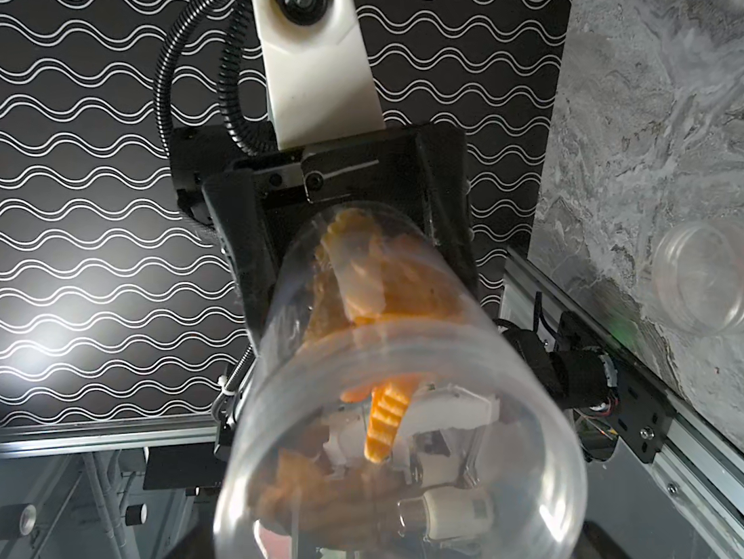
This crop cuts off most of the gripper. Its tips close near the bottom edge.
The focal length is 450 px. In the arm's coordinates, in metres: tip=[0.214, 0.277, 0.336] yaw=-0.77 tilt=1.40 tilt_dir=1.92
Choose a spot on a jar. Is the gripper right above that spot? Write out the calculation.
Jar: pixel (743, 273)
Spot straight below the gripper: right of the picture
Error right in the picture ≈ -0.105 m
Error up in the picture ≈ 0.057 m
Picture right, in the arm's axes = (cos(yaw), sin(yaw)) = (cos(-0.77), sin(-0.77)) = (0.718, -0.696)
Picture up, in the arm's axes = (-sin(yaw), cos(yaw)) = (0.696, 0.718)
Move = error right × picture right + error up × picture up = -0.105 × (0.718, -0.696) + 0.057 × (0.696, 0.718) = (-0.036, 0.114) m
Target = tip + move = (0.214, 0.277) + (-0.036, 0.114) = (0.178, 0.391) m
Distance to move = √((-0.036)² + 0.114²) = 0.120 m
Lined up (within 0.02 m)? 0.120 ≥ 0.02, so no
